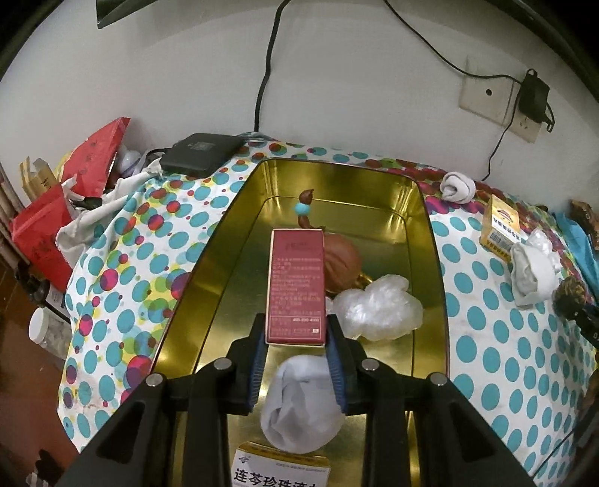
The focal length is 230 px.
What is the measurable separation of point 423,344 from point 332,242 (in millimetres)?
93

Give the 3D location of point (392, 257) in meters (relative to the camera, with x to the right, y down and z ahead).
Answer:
(0.088, -0.001, 0.195)

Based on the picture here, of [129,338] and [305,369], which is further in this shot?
[129,338]

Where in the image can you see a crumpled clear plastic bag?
(378, 311)

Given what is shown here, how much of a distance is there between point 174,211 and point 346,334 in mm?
239

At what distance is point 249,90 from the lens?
0.275 metres

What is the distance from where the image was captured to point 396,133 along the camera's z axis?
282mm

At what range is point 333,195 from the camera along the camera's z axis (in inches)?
9.00

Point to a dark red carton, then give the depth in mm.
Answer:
(296, 285), 107 mm

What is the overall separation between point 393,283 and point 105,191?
463mm

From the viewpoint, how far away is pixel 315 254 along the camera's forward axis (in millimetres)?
113

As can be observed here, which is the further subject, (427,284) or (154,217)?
(154,217)

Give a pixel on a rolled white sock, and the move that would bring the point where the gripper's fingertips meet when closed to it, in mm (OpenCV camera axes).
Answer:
(300, 405), offset (2, 33, -40)

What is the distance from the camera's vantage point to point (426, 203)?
0.802ft

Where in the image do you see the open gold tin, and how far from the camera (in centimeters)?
(431, 240), 14.2 centimeters

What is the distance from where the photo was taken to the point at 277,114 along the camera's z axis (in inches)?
11.93

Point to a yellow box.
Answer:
(281, 468)

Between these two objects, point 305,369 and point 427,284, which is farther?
point 427,284

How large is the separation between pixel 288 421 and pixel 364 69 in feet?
1.192

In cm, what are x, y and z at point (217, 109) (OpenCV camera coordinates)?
(-12.8, -24.4, 30.6)

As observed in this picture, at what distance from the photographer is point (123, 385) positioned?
0.130 meters

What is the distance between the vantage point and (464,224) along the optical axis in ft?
0.733
